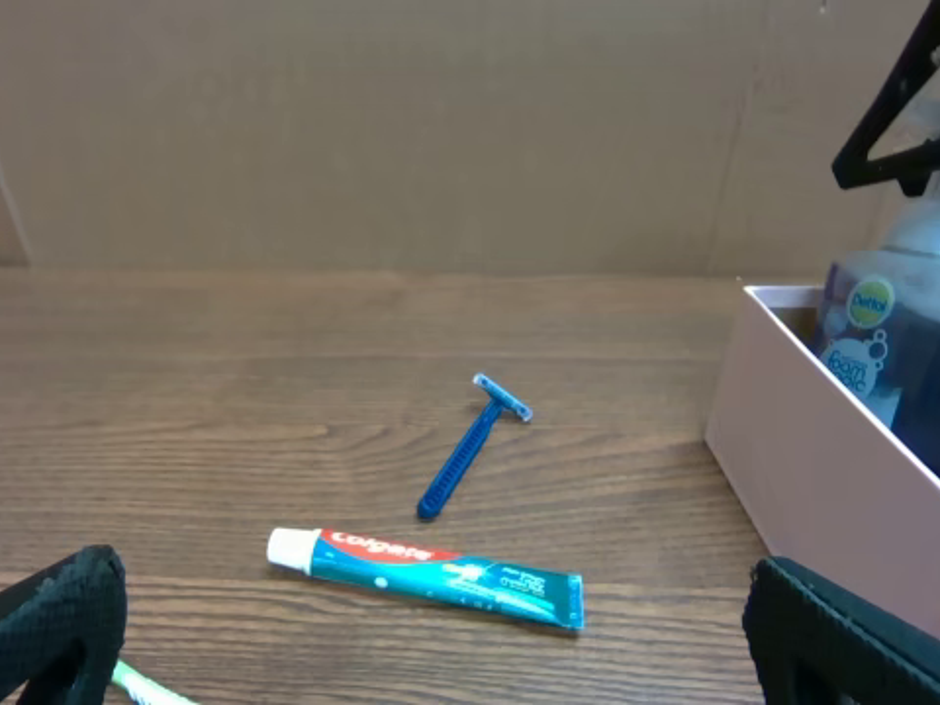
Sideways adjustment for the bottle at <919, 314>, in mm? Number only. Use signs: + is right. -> +197
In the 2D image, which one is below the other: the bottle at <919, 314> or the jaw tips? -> the jaw tips
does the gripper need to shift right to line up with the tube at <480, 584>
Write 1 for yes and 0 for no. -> 1
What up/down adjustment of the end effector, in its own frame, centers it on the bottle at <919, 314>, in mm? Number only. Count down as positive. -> +27
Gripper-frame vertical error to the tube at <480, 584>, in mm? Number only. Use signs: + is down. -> +141
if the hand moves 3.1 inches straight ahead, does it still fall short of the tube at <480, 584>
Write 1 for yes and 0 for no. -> 1
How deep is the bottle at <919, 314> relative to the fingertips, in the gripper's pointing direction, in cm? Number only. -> 17.0
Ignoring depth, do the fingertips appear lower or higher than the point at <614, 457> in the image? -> lower
